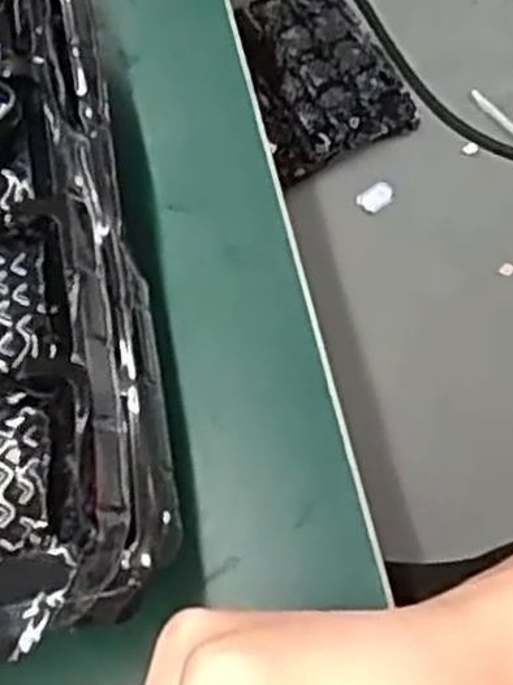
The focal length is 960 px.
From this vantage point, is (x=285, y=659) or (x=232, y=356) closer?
(x=285, y=659)

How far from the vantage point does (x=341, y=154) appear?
116.7 centimetres

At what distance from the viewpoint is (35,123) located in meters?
0.29

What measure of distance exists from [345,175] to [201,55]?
0.78 meters

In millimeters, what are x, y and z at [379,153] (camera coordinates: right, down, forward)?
(151, -234, 1164)

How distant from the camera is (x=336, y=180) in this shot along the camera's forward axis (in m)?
1.16

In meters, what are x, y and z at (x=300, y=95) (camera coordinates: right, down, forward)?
(0.057, -0.322, 1.229)

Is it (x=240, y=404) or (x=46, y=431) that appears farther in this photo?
(x=240, y=404)

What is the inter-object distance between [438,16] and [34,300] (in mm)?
1119

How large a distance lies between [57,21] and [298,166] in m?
0.87

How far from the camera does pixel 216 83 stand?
1.292ft

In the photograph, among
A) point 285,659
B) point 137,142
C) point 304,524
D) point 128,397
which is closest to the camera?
point 285,659

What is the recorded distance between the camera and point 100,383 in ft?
0.91

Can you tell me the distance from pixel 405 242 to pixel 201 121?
801 millimetres

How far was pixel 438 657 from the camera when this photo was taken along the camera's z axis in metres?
0.26

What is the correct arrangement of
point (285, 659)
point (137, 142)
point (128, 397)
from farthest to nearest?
point (137, 142)
point (128, 397)
point (285, 659)

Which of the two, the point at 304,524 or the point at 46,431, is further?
the point at 304,524

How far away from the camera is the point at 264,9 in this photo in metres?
1.27

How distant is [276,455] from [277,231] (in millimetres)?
86

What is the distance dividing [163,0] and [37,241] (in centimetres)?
18.6

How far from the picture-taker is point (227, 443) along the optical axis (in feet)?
1.13

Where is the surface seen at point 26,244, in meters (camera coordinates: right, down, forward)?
(-0.064, -0.028, 0.270)

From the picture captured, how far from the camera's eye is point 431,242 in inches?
45.33
